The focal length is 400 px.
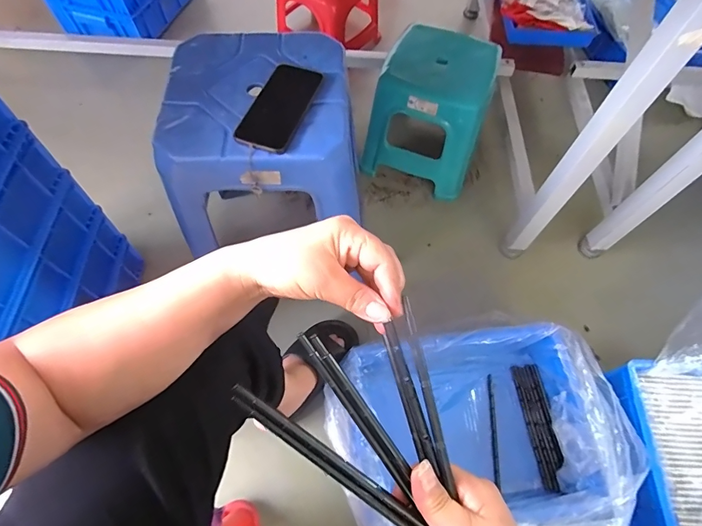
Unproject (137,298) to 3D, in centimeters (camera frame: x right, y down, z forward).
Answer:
(-17.2, 2.9, 32.0)

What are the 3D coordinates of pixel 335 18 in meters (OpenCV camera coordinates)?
(-0.045, -0.694, 1.132)

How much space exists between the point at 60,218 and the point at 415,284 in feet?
2.419

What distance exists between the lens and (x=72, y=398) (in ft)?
0.981

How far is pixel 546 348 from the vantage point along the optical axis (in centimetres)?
77.7

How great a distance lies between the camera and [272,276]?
30.2 centimetres

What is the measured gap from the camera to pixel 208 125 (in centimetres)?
58.3

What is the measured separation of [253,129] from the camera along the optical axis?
55.5cm

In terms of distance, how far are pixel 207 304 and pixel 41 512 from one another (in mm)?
246

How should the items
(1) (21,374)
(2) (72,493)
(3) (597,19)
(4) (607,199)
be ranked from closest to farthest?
(1) (21,374), (2) (72,493), (4) (607,199), (3) (597,19)

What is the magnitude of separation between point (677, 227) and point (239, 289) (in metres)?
1.170

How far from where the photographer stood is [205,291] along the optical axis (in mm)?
306

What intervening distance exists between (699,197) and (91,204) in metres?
1.442

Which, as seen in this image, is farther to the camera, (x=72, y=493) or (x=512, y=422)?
(x=512, y=422)

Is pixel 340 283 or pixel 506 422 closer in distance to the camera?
pixel 340 283

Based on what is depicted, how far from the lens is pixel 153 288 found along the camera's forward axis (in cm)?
32.2

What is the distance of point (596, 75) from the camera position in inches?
42.15

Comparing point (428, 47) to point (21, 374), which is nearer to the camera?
point (21, 374)

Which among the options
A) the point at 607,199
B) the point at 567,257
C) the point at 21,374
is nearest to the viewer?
the point at 21,374

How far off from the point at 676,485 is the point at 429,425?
689 millimetres

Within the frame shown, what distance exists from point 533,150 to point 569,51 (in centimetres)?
28.9

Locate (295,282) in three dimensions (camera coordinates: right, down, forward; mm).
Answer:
(-42, 14, 299)

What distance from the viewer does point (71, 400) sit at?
11.77 inches
